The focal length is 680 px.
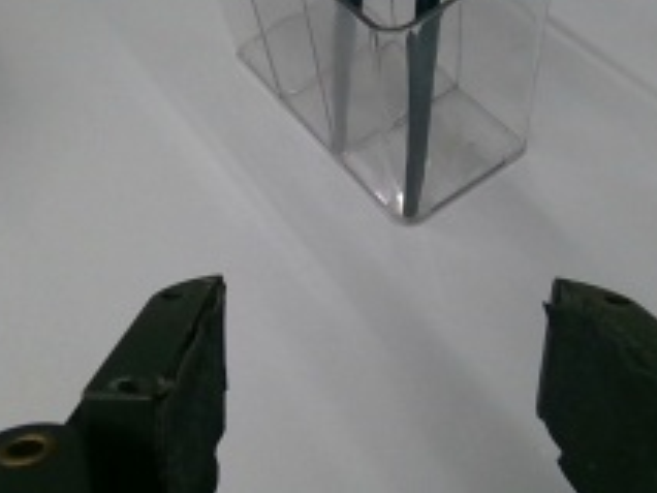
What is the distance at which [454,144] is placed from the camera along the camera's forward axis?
21.7 cm

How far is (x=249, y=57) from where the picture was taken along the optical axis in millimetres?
291

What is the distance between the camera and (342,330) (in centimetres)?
22.3

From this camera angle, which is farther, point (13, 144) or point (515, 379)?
point (13, 144)

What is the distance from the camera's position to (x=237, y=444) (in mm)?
208

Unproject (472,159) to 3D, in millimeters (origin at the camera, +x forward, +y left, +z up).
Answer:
(232, -49, 29)

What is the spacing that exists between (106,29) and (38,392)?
186mm

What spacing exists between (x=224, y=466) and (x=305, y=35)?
137 millimetres

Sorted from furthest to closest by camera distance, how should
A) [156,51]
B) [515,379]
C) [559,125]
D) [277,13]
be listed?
[156,51], [559,125], [277,13], [515,379]

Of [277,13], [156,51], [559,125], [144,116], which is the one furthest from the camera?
[156,51]

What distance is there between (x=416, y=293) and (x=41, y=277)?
142 millimetres

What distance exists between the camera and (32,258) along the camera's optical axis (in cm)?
26.1

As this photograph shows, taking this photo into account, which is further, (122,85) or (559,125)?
(122,85)

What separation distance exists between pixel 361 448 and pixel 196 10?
0.740ft

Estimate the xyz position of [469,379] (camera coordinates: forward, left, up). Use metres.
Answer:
(0.208, -0.044, -0.041)

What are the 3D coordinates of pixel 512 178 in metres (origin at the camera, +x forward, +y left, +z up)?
(0.246, -0.067, 0.024)

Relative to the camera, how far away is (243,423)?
0.692ft

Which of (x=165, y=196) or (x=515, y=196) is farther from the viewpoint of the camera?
(x=165, y=196)

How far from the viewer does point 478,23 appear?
0.599 feet

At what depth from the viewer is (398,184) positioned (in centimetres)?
22.7

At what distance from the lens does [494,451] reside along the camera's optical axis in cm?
19.5

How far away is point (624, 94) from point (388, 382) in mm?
146

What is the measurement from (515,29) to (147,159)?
156mm
